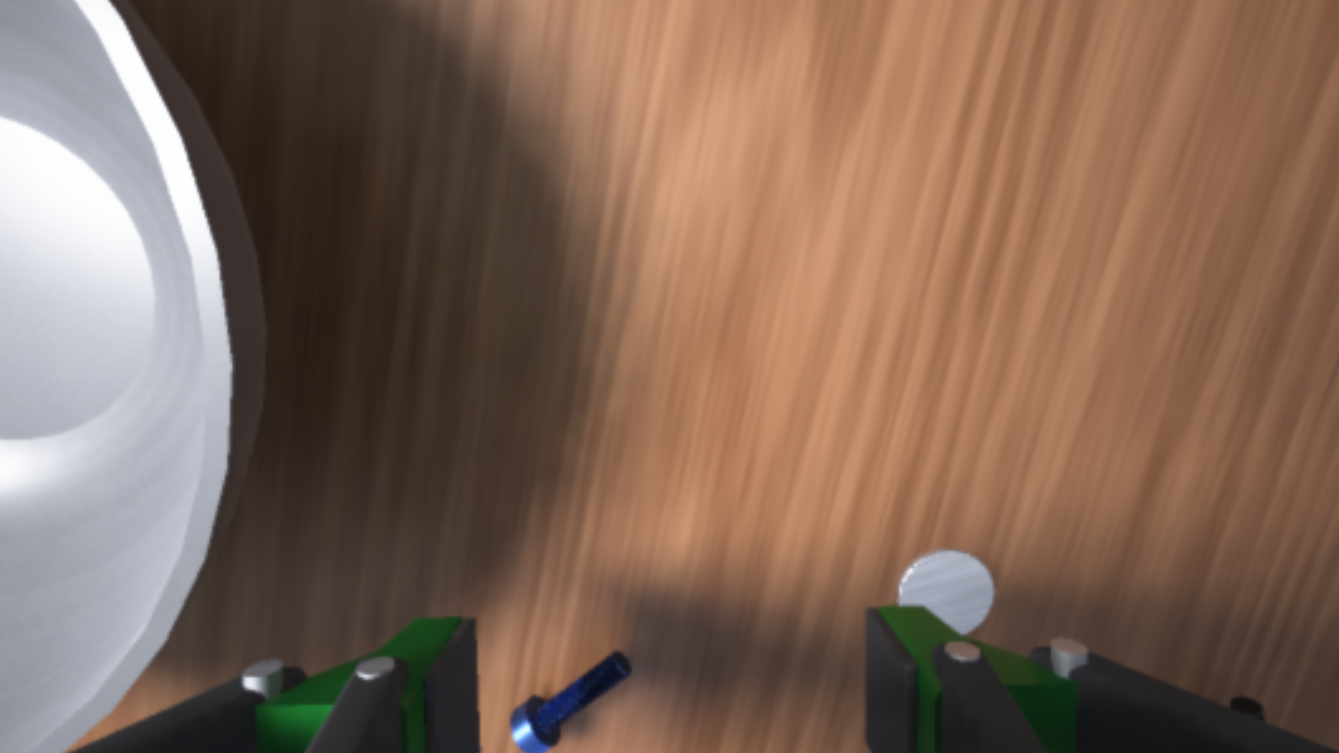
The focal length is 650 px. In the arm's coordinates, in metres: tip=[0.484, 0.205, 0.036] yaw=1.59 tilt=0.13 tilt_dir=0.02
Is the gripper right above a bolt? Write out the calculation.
Bolt: at (546, 713)
Spot straight below the gripper: (671, 579)
Error right in the image ≈ -0.028 m
Error up in the image ≈ -0.026 m
Image right, in the arm's axes = (cos(yaw), sin(yaw)) = (cos(1.59), sin(1.59)) = (-0.019, 1.000)
Image up, in the arm's axes = (-sin(yaw), cos(yaw)) = (-1.000, -0.019)
Move = error right · image right + error up · image up = -0.028 · (-0.019, 1.000) + (-0.026) · (-1.000, -0.019) = (0.027, -0.028) m
New position = tip + move = (0.484, 0.205) + (0.027, -0.028) = (0.511, 0.177) m
Length of the move = √(0.027² + (-0.028)²) = 0.039 m
Lined up (within 0.02 m)? 0.039 ≥ 0.02, so no
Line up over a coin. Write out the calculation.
Coin: at (948, 587)
Spot straight below the gripper: (671, 579)
Error right in the image ≈ 0.061 m
Error up in the image ≈ -0.002 m
Image right, in the arm's axes = (cos(yaw), sin(yaw)) = (cos(1.59), sin(1.59)) = (-0.019, 1.000)
Image up, in the arm's axes = (-sin(yaw), cos(yaw)) = (-1.000, -0.019)
Move = error right · image right + error up · image up = 0.061 · (-0.019, 1.000) + (-0.002) · (-1.000, -0.019) = (0.001, 0.061) m
New position = tip + move = (0.484, 0.205) + (0.001, 0.061) = (0.485, 0.266) m
Length of the move = √(0.001² + 0.061²) = 0.061 m
Lined up before moving (within 0.02 m)? 0.061 ≥ 0.02, so no
